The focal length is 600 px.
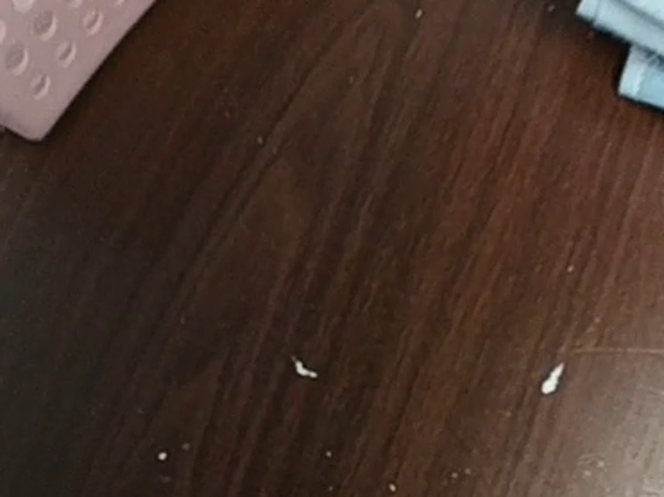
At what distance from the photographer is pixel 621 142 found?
17.5cm

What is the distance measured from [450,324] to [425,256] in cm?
2.1

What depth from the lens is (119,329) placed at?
0.587 feet

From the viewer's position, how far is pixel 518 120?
18.3cm

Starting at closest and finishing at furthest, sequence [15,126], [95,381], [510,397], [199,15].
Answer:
[510,397] < [95,381] < [15,126] < [199,15]

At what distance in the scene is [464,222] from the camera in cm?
17.3

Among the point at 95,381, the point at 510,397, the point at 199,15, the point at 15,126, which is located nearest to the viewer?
the point at 510,397

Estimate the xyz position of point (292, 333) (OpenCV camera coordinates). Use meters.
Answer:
(-0.011, 0.024, 0.169)

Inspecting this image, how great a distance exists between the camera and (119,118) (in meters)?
0.209

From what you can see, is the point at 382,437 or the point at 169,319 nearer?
the point at 382,437

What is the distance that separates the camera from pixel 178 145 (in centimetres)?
19.9

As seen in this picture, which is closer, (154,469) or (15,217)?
(154,469)

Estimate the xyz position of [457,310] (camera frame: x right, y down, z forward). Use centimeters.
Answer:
(3.5, 1.7, 16.4)

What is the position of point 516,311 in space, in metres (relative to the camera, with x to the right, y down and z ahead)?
(0.051, 0.017, 0.161)

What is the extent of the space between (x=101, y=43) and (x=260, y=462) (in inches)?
6.37

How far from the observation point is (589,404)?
0.148 meters

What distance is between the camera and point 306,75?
20.1 centimetres

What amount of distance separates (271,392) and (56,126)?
134mm

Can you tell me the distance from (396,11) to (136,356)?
0.477 feet

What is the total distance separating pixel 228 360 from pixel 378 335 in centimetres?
4.4

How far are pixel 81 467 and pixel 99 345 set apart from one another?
0.038m

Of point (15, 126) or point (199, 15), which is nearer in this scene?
point (15, 126)

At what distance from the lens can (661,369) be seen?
14.8cm
